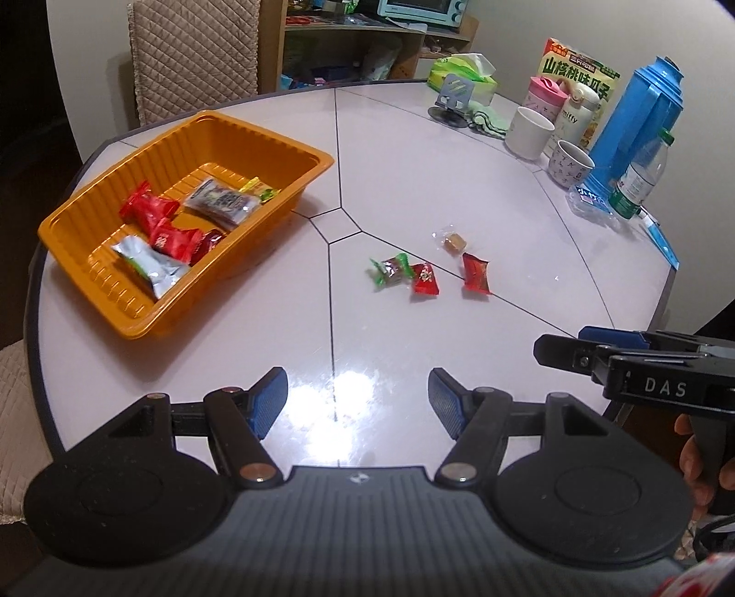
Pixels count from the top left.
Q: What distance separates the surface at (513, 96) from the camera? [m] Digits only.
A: 1.186
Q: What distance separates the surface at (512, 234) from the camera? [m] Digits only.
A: 0.439
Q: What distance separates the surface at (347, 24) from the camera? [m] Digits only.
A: 0.902
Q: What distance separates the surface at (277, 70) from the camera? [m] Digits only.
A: 0.903
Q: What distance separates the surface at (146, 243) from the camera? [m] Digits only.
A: 0.325
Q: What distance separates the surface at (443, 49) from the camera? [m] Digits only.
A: 1.228
